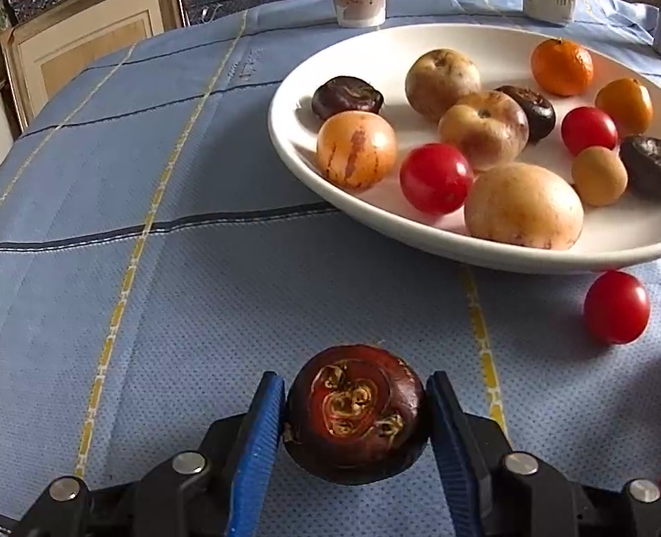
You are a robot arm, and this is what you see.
<question>What's the distance between the red tomato located at (617, 306) and the point at (240, 446)? No need to be exact.</question>
<answer>Estimated: 0.13 m.</answer>
<question>Give me the range from the camera to the red tomato located at (617, 306). No need to be exact.</question>
<answer>0.12 m or so.</answer>
<question>Depth of the point at (567, 429) from the viewer? No need to be exact.</question>
<answer>Its depth is about 0.12 m.</answer>
<question>How far do you reckon the point at (312, 309) is from the point at (477, 195)? No need to be exact.</question>
<answer>roughly 0.08 m</answer>
<question>What is the depth value of the point at (240, 446)? No need to be exact.</question>
<answer>Approximately 0.08 m.</answer>
<question>Compute the depth of the point at (36, 119) in camera coordinates. No need to be exact.</question>
<answer>Depth: 0.37 m.</answer>
